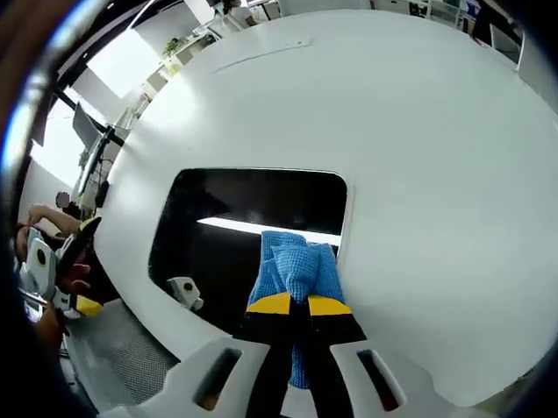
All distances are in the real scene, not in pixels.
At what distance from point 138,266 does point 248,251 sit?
0.690 feet

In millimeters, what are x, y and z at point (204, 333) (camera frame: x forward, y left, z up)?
(145, 77, -125)

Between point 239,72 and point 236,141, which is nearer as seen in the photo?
point 236,141

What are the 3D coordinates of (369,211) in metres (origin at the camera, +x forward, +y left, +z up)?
(0.133, -0.071, -0.002)

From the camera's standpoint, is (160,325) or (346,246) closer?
(346,246)

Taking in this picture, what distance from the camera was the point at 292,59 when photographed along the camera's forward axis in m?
0.26

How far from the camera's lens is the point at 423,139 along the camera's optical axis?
13.3 cm

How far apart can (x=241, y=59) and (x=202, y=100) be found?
0.17 m

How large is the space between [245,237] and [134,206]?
0.27 m

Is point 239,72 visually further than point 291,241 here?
Yes

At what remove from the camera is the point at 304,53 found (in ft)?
0.84

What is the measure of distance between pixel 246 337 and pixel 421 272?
0.419 ft

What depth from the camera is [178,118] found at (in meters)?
0.32

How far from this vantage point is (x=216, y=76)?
1.118 feet

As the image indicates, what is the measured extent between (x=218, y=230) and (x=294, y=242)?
0.278ft

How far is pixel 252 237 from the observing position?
157 millimetres

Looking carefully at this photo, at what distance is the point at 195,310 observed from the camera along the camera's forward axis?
0.15 metres

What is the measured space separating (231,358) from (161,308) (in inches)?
7.63

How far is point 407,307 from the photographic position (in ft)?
0.32

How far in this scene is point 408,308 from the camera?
9.7 cm

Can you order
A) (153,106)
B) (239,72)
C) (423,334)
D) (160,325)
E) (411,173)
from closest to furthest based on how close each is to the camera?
(423,334)
(411,173)
(160,325)
(239,72)
(153,106)

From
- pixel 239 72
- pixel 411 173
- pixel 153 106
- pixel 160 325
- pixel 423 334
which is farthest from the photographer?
pixel 153 106

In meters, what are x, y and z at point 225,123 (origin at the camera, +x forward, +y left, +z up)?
(0.238, 0.077, 0.123)
